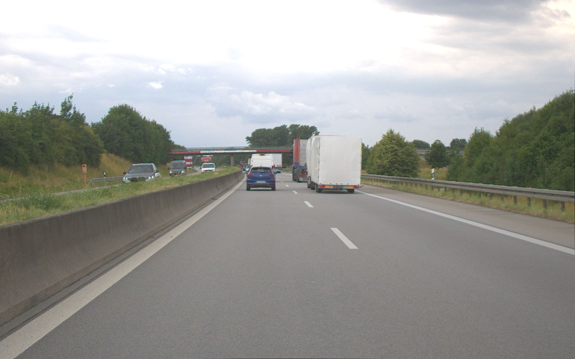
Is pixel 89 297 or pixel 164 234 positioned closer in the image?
pixel 89 297

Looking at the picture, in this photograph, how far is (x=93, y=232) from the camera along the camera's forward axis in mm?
14864

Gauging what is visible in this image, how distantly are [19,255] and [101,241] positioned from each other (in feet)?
14.8

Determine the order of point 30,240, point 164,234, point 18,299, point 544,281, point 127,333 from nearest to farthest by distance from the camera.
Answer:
1. point 127,333
2. point 18,299
3. point 30,240
4. point 544,281
5. point 164,234

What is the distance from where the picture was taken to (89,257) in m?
14.0

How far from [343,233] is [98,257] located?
844 cm

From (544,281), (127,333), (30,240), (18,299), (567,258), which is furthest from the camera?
(567,258)

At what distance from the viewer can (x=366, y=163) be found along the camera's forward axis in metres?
52.5

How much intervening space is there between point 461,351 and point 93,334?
3211 mm

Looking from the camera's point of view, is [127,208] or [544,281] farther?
[127,208]

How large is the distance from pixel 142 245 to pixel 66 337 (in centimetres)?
957

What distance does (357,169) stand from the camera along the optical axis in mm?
52485

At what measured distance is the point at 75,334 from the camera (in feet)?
29.4

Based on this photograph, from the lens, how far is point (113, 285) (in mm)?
12682

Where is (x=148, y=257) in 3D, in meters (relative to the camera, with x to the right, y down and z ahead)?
(-2.19, 1.29, 16.34)

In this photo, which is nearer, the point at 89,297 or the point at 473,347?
the point at 473,347

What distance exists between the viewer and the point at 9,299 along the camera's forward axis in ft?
32.2

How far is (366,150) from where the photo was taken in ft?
172

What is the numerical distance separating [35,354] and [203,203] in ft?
85.1

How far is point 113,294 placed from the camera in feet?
38.4

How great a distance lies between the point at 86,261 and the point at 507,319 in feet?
19.7

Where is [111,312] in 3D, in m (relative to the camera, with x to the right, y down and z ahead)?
(-1.75, 1.37, 10.34)

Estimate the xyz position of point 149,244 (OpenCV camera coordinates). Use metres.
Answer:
(-2.45, 1.24, 18.51)
